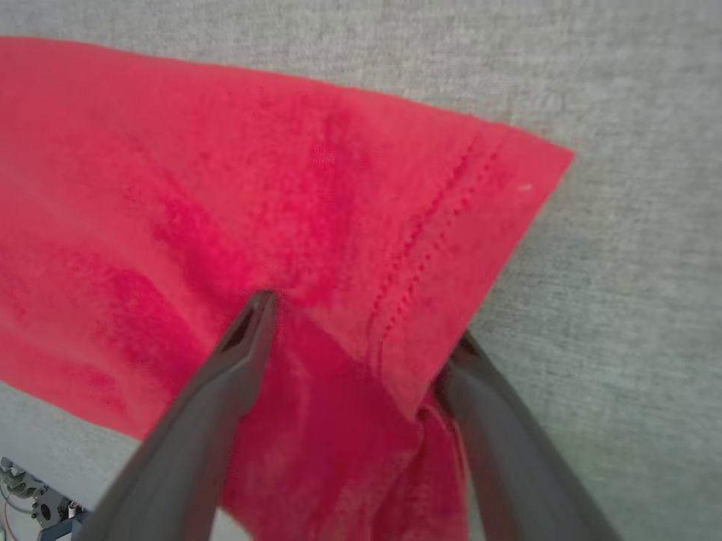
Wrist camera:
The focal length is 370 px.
The spot at column 718, row 370 sits 8.0cm from the camera.
From the lens, the spot at column 687, row 343 is about 8.1cm away.
The actual distance between the spot at column 74, row 59 and the spot at column 371, row 114 is close to 11.2cm.
